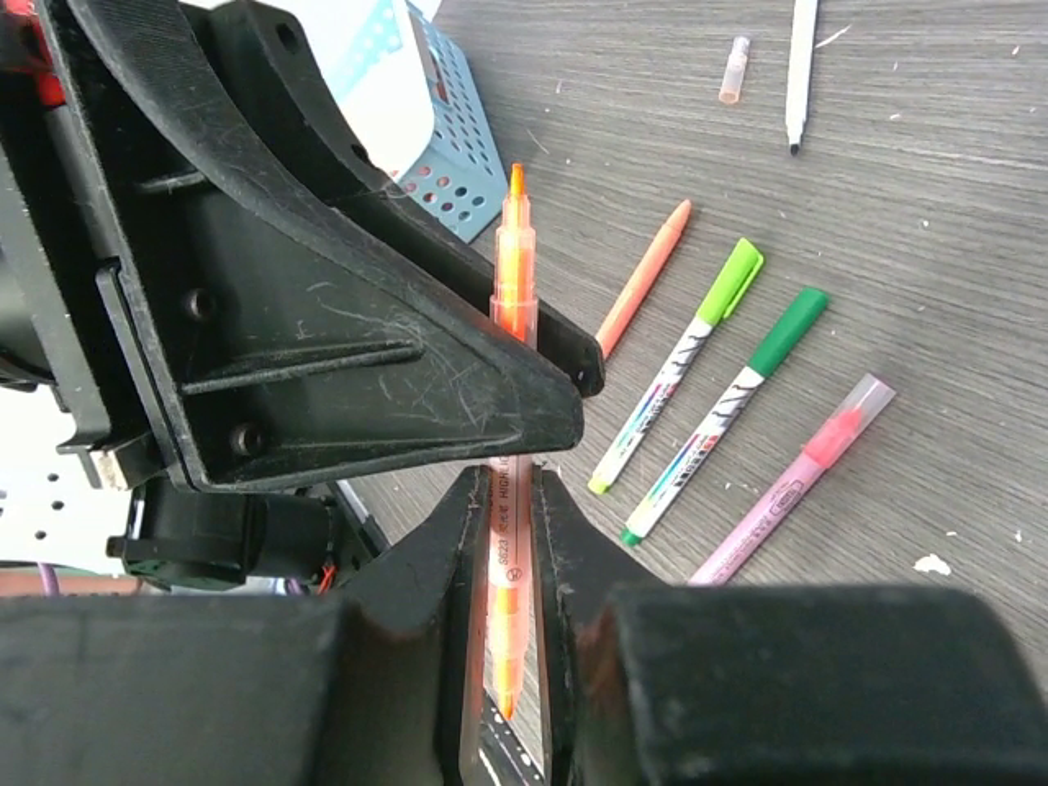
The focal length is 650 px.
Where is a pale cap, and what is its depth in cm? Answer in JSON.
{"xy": [737, 69], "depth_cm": 33.0}
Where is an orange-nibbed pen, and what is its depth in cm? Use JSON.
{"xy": [513, 246], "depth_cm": 13.1}
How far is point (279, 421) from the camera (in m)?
0.139
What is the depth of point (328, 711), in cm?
3.7
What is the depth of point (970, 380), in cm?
22.7
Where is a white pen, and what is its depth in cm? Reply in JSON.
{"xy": [799, 66], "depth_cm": 30.1}
